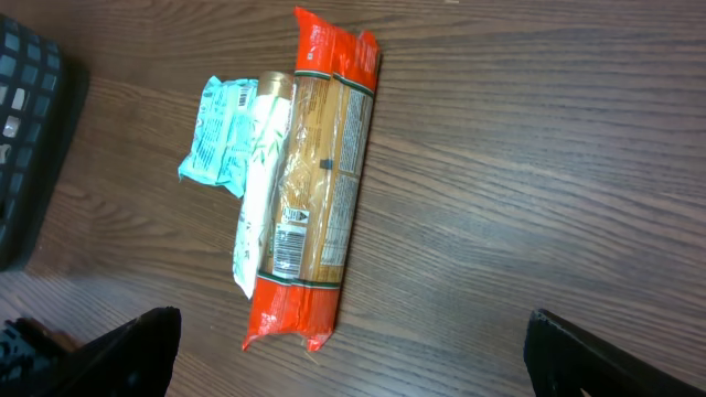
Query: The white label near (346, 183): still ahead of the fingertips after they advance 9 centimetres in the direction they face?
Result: yep
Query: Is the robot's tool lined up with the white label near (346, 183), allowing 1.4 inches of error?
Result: nope
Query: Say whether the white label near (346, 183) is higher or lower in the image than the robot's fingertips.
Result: higher
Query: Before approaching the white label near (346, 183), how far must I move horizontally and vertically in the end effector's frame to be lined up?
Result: 0.4 centimetres to the left, 5.3 centimetres down
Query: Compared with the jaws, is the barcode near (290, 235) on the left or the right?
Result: left
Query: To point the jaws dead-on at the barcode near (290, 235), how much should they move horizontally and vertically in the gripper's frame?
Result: 5.1 centimetres to the left, 8.5 centimetres down
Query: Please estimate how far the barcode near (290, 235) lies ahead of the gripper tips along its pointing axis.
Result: 19.1 centimetres
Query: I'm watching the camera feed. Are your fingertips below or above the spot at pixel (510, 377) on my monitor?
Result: above
